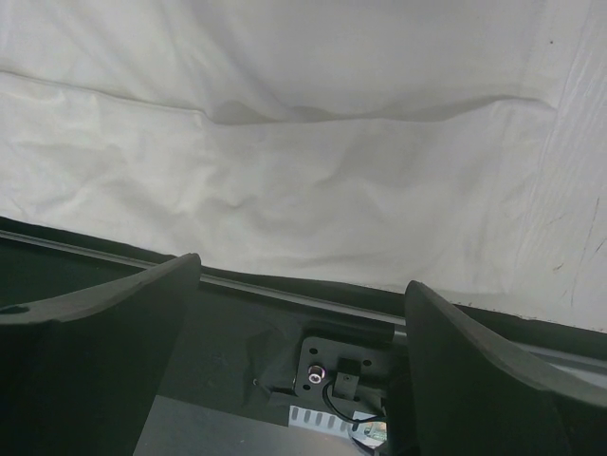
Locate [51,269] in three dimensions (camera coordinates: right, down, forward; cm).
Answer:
(-19.8, 2.8, 28.7)

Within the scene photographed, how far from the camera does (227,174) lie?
0.748ft

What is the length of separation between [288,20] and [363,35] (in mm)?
39

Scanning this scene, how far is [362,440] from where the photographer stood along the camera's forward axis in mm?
318

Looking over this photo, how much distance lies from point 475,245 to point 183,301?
177 millimetres

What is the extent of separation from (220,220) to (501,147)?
171 mm

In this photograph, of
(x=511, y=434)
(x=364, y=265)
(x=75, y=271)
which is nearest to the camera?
(x=511, y=434)

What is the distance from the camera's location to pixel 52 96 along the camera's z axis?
0.221 metres

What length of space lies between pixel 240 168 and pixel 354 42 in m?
0.094

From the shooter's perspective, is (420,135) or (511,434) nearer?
(511,434)

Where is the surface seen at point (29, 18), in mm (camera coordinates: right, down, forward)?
(-152, -119, 204)

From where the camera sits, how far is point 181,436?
0.357 metres

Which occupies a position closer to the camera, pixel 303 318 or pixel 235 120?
pixel 235 120

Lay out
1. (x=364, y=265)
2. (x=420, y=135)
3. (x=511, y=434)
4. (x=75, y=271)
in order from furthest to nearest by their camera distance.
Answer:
1. (x=75, y=271)
2. (x=364, y=265)
3. (x=420, y=135)
4. (x=511, y=434)

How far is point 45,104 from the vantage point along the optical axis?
8.78 inches

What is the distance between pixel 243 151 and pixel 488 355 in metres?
0.177

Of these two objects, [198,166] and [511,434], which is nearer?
[511,434]

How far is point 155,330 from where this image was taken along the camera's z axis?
0.107 m

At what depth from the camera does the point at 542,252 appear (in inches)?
8.79

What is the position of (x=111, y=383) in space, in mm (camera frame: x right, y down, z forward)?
(-45, 35, 85)

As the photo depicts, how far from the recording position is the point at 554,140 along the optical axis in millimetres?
195

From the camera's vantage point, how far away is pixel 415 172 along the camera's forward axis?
21.2cm

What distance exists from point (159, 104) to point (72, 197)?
0.294 feet
